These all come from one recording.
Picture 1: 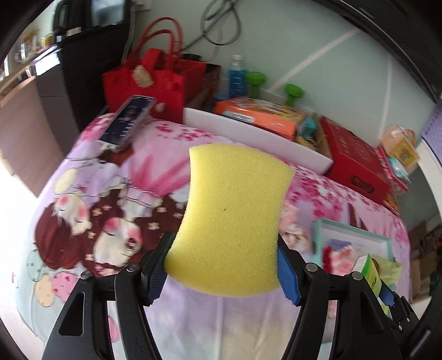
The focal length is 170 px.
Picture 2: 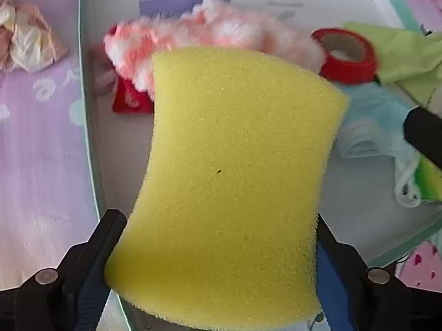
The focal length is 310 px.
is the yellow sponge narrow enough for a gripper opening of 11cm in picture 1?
Yep
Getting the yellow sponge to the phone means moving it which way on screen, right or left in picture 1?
Left
